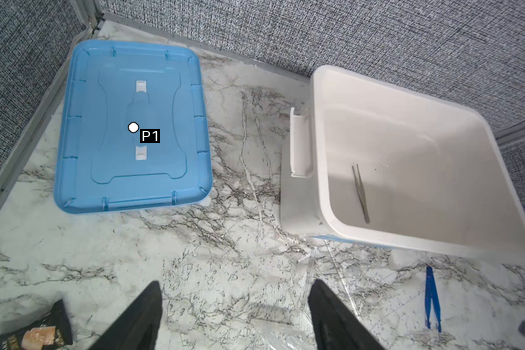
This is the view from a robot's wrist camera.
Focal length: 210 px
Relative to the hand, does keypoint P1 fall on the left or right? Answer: left
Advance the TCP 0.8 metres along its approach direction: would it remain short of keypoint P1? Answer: nope
